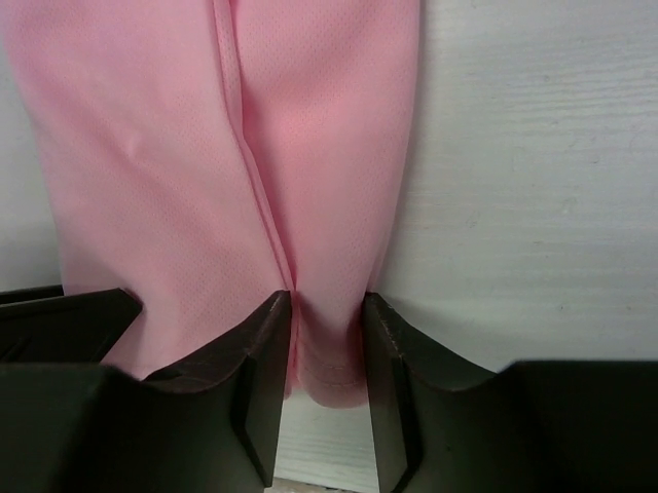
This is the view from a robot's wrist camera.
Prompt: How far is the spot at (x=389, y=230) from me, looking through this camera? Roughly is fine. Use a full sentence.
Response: The spot at (x=389, y=230) sits 5 inches from the camera.

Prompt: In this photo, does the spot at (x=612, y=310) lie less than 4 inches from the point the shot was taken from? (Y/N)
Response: N

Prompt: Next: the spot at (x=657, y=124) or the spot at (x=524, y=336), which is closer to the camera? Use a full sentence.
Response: Comparing how far the spot at (x=657, y=124) and the spot at (x=524, y=336) are from the camera, the nearer is the spot at (x=657, y=124).

